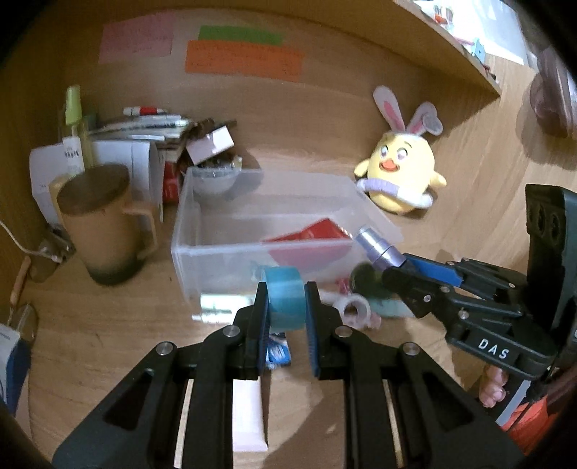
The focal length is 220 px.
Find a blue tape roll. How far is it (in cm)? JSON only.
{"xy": [287, 303], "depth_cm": 10.7}
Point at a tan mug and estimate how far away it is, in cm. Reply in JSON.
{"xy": [115, 236], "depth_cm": 16.9}
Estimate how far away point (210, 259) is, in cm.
18.1
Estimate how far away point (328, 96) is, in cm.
37.6
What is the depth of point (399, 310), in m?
0.238
